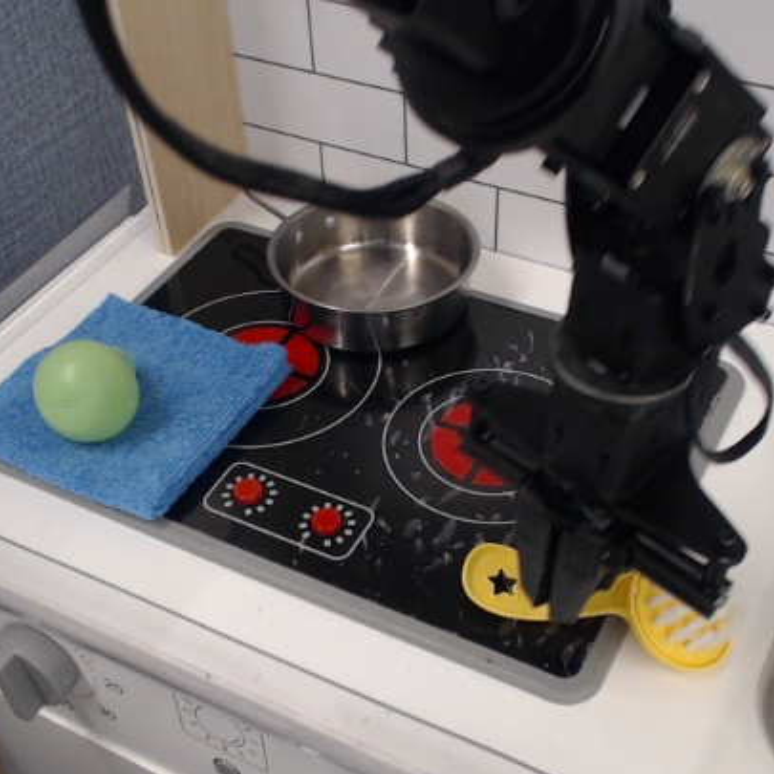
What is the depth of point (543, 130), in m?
0.207
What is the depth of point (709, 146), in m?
0.252
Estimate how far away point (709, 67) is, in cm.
23.6
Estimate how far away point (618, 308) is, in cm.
30.1
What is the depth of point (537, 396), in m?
0.374
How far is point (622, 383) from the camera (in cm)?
31.3
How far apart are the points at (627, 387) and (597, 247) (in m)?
0.039
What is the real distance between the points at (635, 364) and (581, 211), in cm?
4.2
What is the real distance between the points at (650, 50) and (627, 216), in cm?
8.2
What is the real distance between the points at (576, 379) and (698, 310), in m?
0.040
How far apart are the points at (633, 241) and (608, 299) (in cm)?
1.6
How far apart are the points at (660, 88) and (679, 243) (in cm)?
6.8
